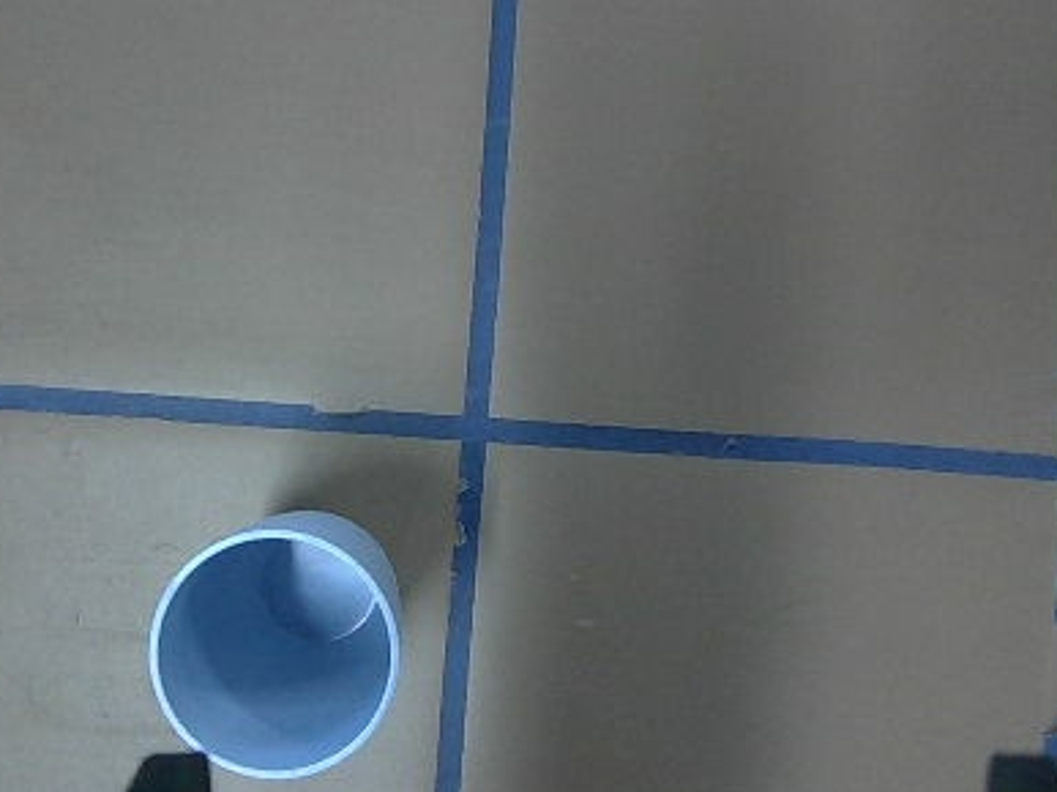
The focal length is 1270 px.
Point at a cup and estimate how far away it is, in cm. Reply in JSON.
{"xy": [274, 632], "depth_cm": 49.6}
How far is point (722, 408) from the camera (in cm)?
50.1
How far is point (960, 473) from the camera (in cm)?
50.3
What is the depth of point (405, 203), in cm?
49.9
